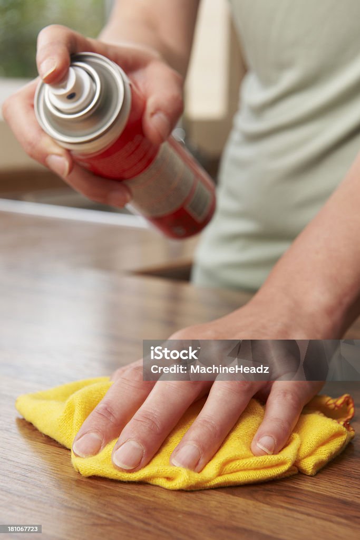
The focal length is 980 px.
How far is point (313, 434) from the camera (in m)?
0.514
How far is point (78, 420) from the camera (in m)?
0.521
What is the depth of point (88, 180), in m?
0.649
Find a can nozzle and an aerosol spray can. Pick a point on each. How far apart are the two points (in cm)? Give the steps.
Can nozzle: pixel (72, 91), depth ≈ 59.2 cm
Aerosol spray can: pixel (124, 144), depth ≈ 61.7 cm
Gap in the image plane ≈ 4.1 cm
Depth gap = 61.7 − 59.2 = 2.5 cm
Distance = √(gap in the image plane² + depth gap²) = √(4.1² + 2.5²) = 4.8 cm
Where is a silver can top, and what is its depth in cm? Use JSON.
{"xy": [85, 102], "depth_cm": 59.1}
